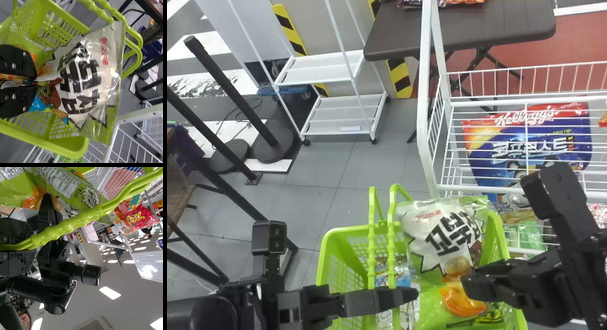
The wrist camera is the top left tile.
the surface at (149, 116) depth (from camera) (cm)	25.7
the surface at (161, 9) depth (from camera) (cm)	93.9
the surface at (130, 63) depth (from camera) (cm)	226.4
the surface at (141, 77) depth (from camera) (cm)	216.7
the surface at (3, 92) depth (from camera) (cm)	11.8
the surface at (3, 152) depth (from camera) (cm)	95.9
